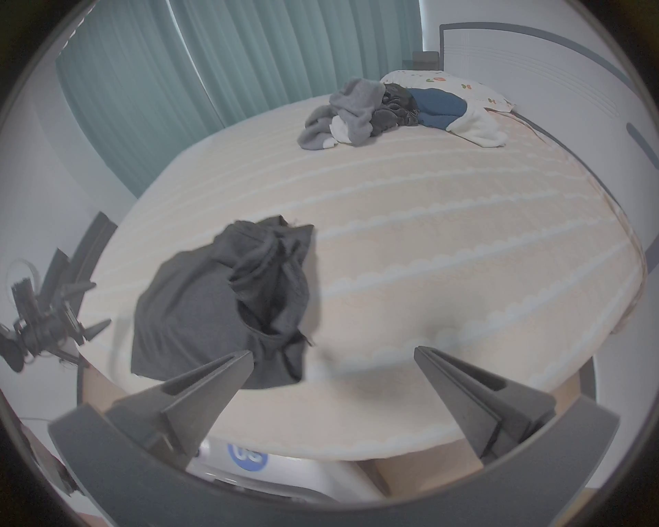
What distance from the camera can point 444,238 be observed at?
183 millimetres

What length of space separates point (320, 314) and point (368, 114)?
0.382 m

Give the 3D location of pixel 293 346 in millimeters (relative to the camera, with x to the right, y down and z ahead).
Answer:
(-32, 74, 150)

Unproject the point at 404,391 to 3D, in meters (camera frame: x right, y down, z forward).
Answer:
(0.060, 0.103, 0.118)

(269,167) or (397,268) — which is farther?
(269,167)

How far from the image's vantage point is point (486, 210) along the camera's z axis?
0.190 m

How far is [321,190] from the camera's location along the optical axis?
27.0 centimetres

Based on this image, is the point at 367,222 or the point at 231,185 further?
the point at 231,185

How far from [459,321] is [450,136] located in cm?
42.3

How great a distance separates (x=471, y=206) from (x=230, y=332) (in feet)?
1.096

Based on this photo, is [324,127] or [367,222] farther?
[324,127]

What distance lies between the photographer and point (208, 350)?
0.154m

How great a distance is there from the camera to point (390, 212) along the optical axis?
8.59 inches

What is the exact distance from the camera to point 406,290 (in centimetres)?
16.3

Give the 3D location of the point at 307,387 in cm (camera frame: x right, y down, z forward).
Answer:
(-1.9, 10.7, 13.5)

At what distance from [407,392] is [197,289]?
0.844 ft

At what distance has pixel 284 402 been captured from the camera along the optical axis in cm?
13.1

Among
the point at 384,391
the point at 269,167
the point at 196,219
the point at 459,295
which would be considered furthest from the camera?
the point at 269,167

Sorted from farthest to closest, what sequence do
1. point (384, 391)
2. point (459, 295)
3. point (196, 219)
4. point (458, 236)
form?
1. point (196, 219)
2. point (458, 236)
3. point (459, 295)
4. point (384, 391)

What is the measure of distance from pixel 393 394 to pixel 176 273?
31.0 cm

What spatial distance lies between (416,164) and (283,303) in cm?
30.6

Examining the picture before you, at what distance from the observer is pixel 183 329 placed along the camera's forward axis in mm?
170

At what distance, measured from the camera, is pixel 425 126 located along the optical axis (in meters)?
0.352
